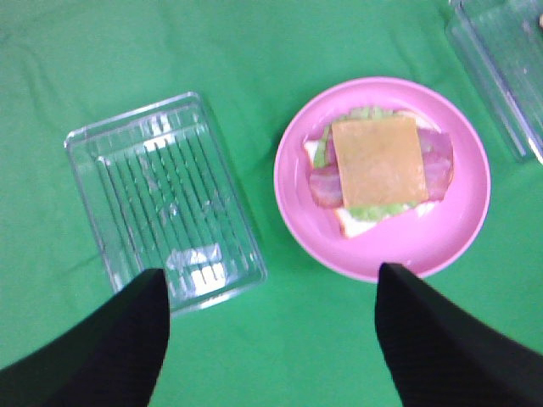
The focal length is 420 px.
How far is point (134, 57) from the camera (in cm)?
45.4
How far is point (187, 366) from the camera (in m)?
0.411
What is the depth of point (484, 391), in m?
0.066
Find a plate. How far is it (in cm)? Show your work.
Location: (425, 242)
Opposite edges: (275, 189), (488, 167)
Apparent size = sqrt((488 - 275)^2 + (189 - 167)^2) = 214 px
True size: about 20.8 cm
Depth = focal length * true size / apparent size = 420 * 20.8 / 214 = 40.8 cm
